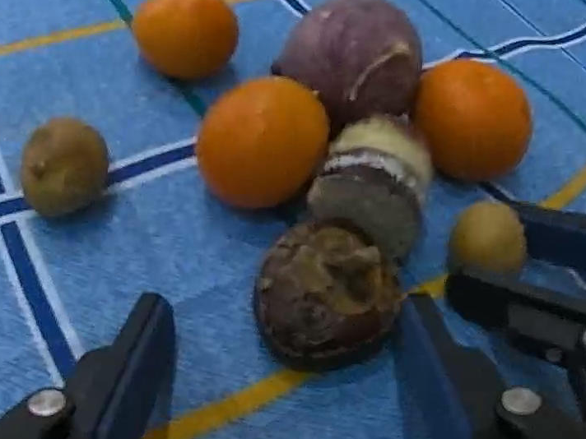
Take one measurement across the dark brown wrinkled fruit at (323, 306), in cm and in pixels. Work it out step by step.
True span ~ 3.7 cm
Endpoints: (301, 369), (350, 230)
Span in pixels = sqrt((350 - 301)**2 + (369 - 230)**2) = 147 px
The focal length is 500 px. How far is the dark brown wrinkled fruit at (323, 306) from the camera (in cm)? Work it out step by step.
Depth = focal length * true span / span in pixels = 500 * 3.7 / 147 = 12.6 cm
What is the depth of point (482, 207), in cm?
14.3
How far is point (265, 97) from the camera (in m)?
0.141
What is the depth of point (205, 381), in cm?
11.6
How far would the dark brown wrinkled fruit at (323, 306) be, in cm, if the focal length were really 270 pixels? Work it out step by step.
Depth = focal length * true span / span in pixels = 270 * 3.7 / 147 = 6.8 cm
